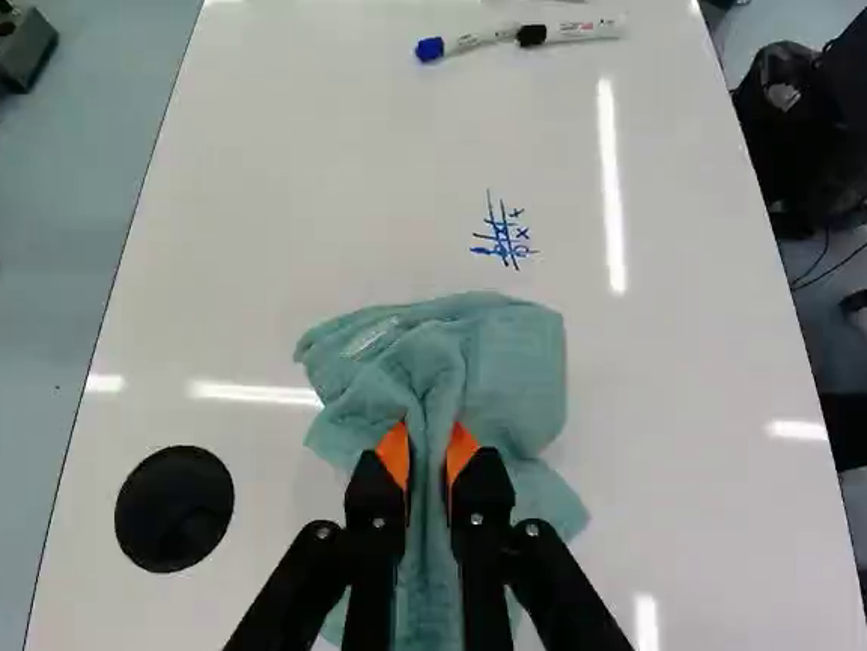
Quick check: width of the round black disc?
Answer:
91 mm
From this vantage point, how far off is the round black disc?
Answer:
269 mm
